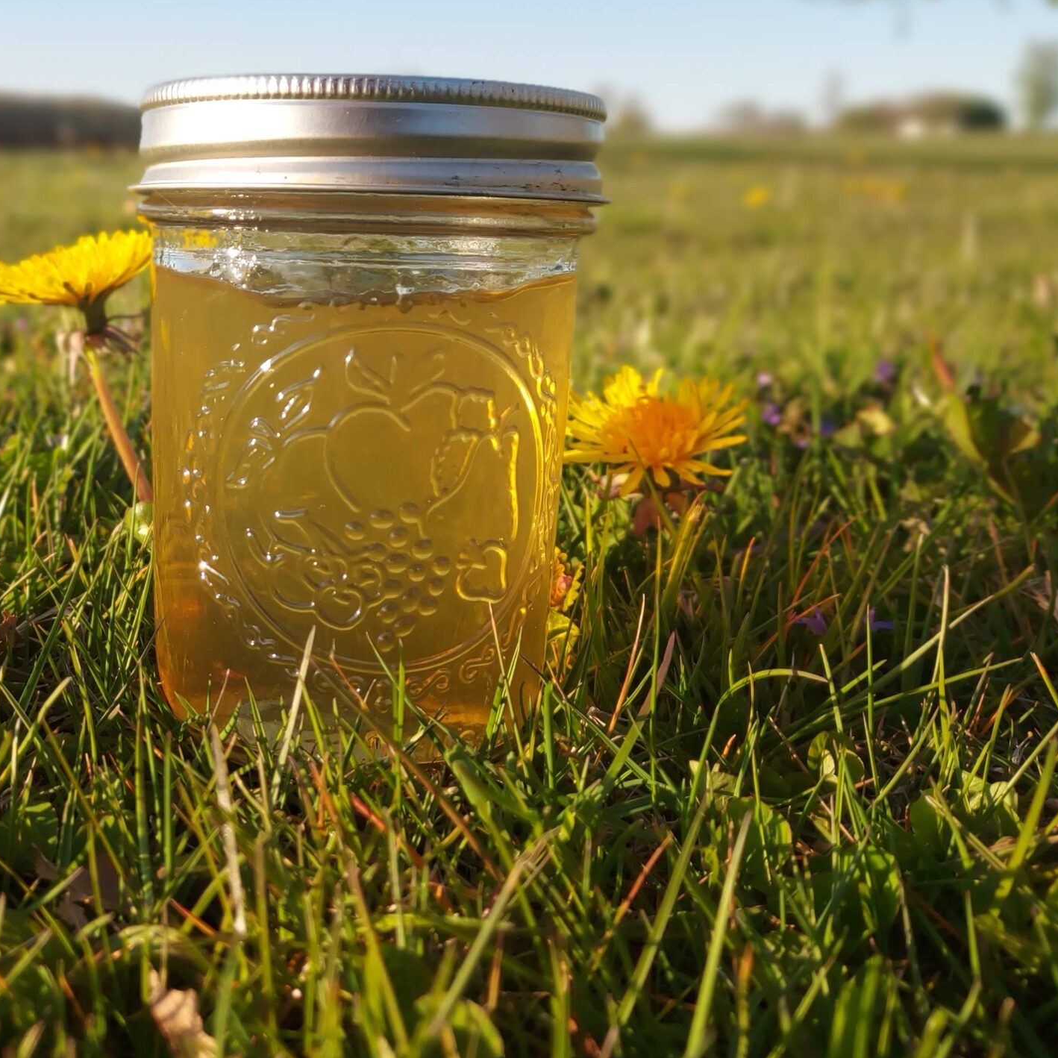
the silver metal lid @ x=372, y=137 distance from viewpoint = 27 centimeters
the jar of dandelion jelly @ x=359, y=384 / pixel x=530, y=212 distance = 4 centimeters
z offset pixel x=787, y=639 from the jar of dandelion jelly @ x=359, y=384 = 4 centimeters
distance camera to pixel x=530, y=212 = 28 centimeters
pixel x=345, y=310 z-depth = 28 centimeters
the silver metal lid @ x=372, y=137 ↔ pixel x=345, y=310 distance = 3 centimeters
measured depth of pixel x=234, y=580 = 29 centimeters
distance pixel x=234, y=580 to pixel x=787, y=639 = 11 centimeters
